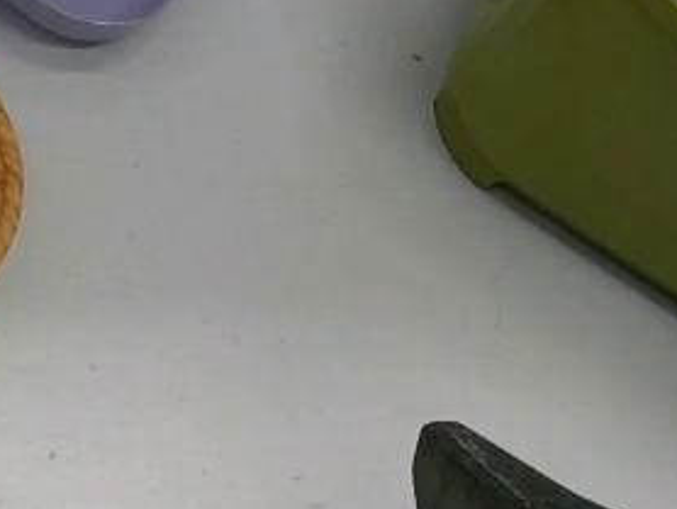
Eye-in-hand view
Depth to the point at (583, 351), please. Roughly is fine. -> 0.57 m or so.
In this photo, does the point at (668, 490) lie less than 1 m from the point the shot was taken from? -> yes
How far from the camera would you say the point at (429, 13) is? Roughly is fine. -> It's roughly 0.65 m from the lens.
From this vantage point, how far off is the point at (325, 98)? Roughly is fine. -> Maybe 0.57 m.
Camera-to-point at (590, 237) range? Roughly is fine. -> I'd say 0.60 m.
